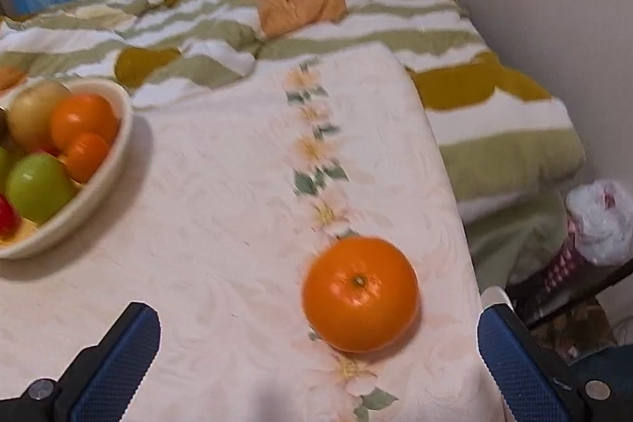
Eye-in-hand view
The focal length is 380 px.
- Asked which side of the bigger orange at (362, 287) the small orange at (80, 114) is on, which answer would be the truth, right or left?
= left
- Which vertical edge of the frame is not the closest one to the small orange at (80, 114), right or left?
= right
- A shout from the camera bounces off each object. Which of the small orange at (80, 114) or the bigger orange at (362, 287) sends its echo back quicker?
= the bigger orange
- Pulled directly away from the camera, would the bigger orange at (362, 287) lead the way ahead of the small orange at (80, 114)?
= no
